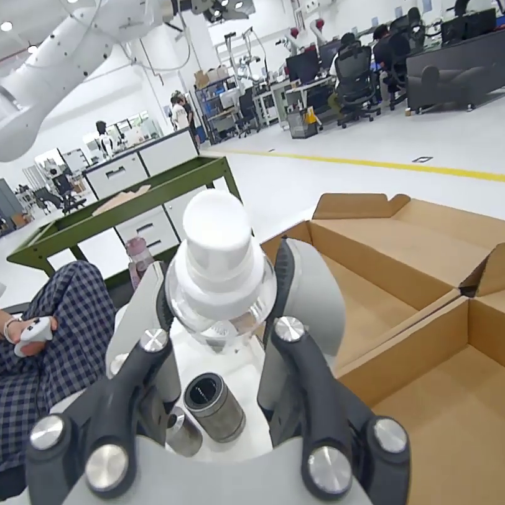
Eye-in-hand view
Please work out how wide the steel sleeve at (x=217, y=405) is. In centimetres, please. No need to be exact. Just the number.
5
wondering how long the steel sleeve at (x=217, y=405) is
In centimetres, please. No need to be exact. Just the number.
9
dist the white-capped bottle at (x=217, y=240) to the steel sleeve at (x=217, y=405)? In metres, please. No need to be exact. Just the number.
0.29
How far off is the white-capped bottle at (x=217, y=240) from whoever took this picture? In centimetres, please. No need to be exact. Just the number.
8
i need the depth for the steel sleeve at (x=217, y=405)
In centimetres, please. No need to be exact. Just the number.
32
